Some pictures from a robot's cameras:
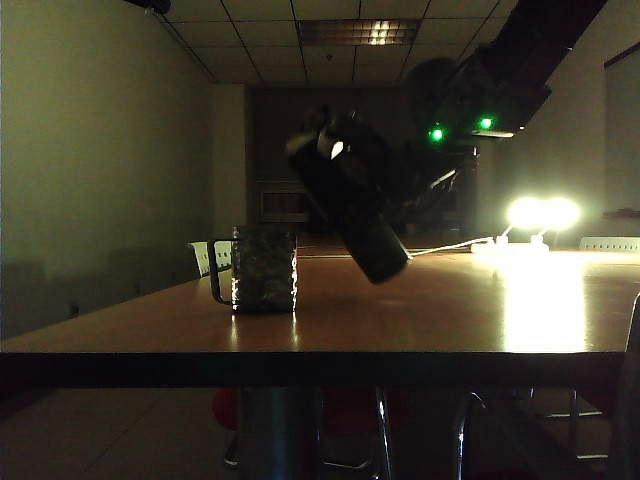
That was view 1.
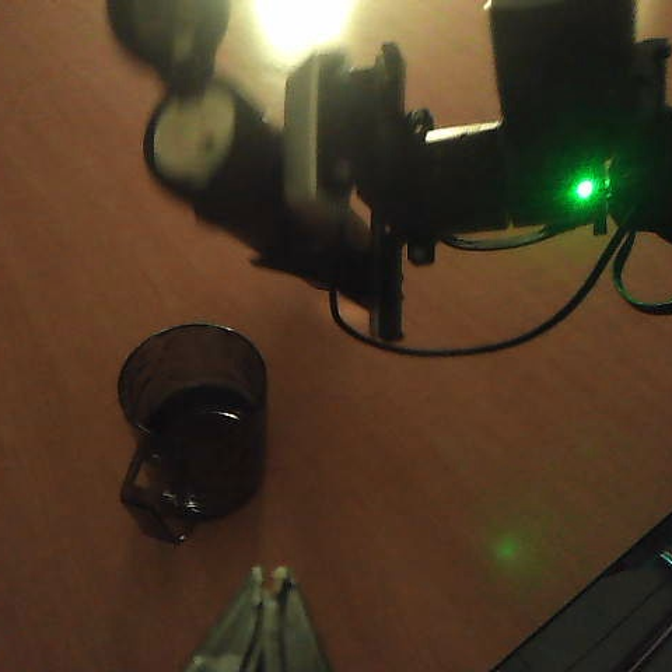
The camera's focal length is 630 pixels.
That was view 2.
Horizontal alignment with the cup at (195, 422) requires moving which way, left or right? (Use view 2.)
Left.
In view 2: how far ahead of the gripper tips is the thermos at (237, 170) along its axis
Approx. 23 cm.
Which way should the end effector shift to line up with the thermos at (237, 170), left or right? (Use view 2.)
Left.
